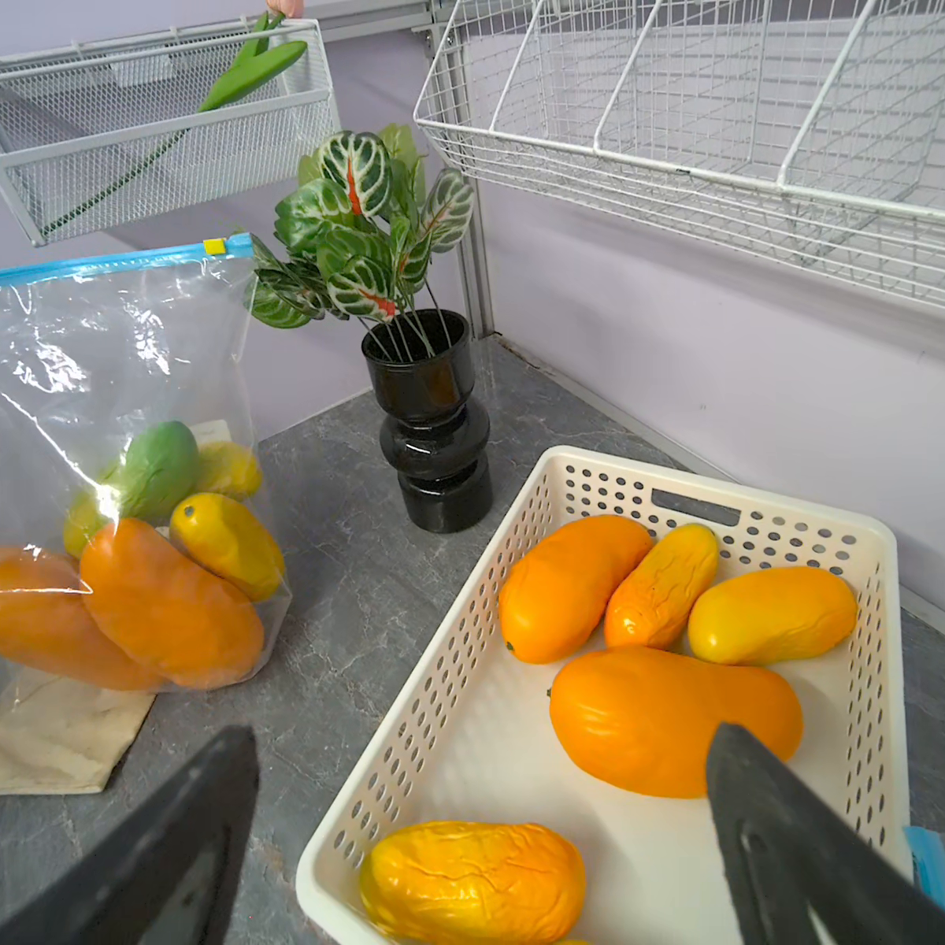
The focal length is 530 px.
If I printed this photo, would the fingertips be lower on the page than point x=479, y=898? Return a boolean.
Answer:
False.
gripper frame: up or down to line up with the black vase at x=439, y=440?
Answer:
In the gripper's own frame, pointing straight at the black vase at x=439, y=440 requires the gripper to move down.
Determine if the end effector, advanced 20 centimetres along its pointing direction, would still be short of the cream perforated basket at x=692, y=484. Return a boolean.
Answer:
true
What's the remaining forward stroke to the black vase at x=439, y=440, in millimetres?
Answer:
Around 359 millimetres forward.
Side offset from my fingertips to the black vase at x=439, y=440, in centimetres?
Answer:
3.5 centimetres left to line up with the black vase at x=439, y=440.
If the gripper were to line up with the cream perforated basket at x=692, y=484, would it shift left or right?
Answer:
Pretty sure it's right.
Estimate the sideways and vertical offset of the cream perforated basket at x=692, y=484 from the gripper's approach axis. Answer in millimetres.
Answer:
In the end effector's frame, pointing the fingers straight at the cream perforated basket at x=692, y=484 calls for a shift of 163 millimetres right and 108 millimetres down.
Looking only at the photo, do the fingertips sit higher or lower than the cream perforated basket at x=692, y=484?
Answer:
In the photo, the fingertips appear lower than the cream perforated basket at x=692, y=484.
